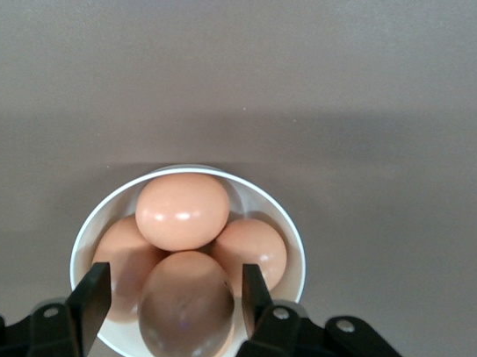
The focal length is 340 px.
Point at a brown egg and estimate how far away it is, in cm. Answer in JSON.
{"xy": [185, 311], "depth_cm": 13.6}
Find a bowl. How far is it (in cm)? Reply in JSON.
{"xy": [249, 202], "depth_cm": 18.7}
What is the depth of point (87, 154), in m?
0.198
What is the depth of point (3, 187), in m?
0.201
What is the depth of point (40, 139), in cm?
19.4
